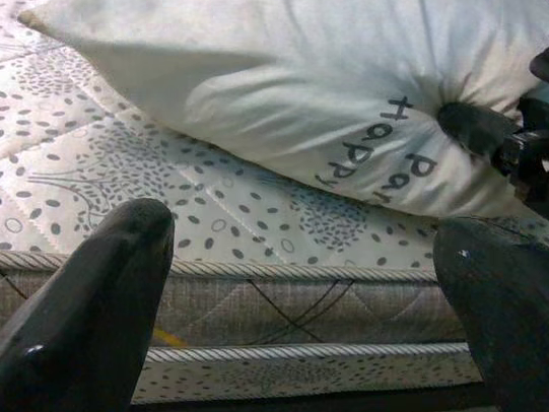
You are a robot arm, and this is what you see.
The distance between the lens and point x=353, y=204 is thirteen inches.
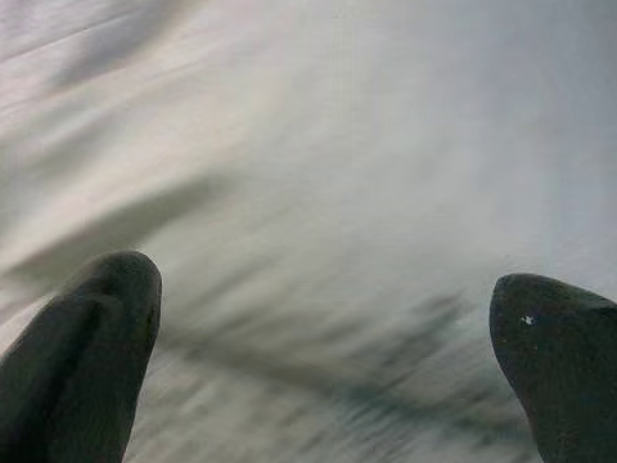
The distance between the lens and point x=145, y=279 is four inches.
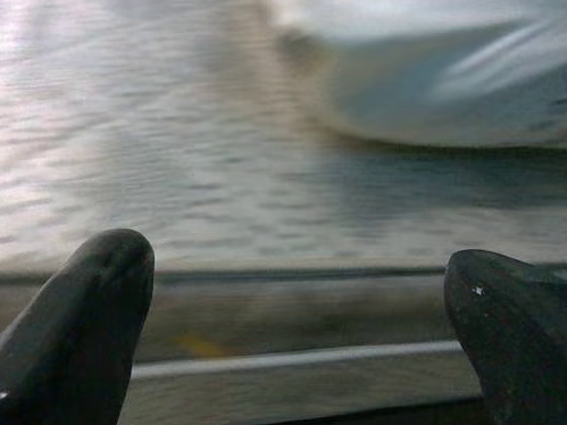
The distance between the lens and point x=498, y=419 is three inches.
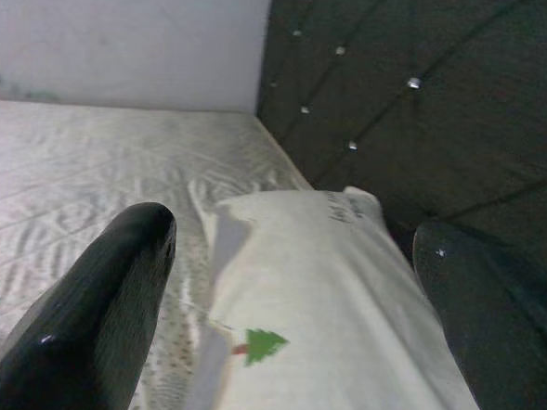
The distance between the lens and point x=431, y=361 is sixteen inches.
